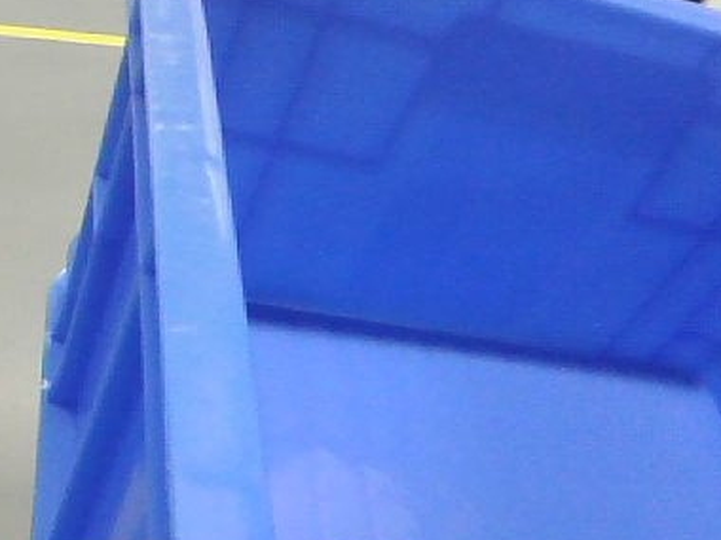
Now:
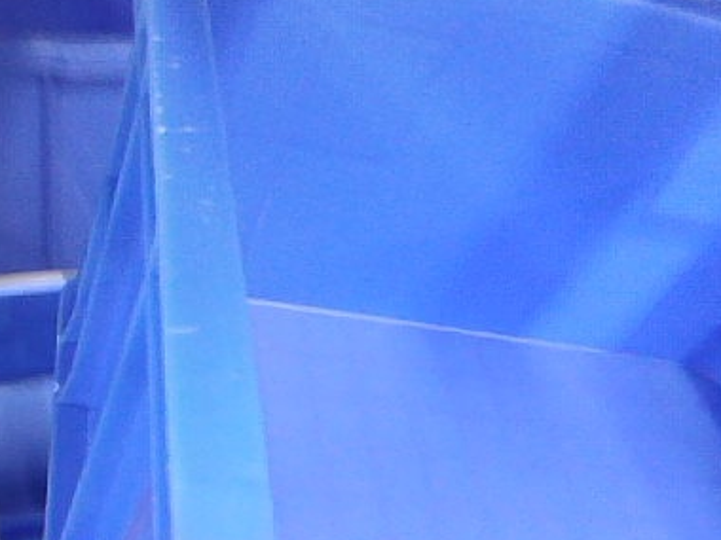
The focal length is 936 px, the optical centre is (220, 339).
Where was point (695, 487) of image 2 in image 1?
[667, 479]
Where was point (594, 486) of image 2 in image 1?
[570, 476]
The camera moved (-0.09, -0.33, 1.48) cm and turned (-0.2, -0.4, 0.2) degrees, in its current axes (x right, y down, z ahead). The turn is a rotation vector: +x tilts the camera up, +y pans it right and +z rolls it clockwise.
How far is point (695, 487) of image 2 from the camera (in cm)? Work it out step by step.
Same point in image 1: (667, 479)
Lens distortion: small
Corrected for the turn = (667, 479) rotated by (0.2, 0.4, -0.2) degrees = (675, 475)
Shift in x = 675 − 695 = -20 px
Pixels from centre = 675 − 220 = 455 px
Depth = (focal length × move right − pixels from centre × move ahead) / shift = (936 × (-0.09) − 455 × 1.48) / (-20) = (-84.24 − 673.4) / (-20) = -757.64 / (-20) = 37.9 cm
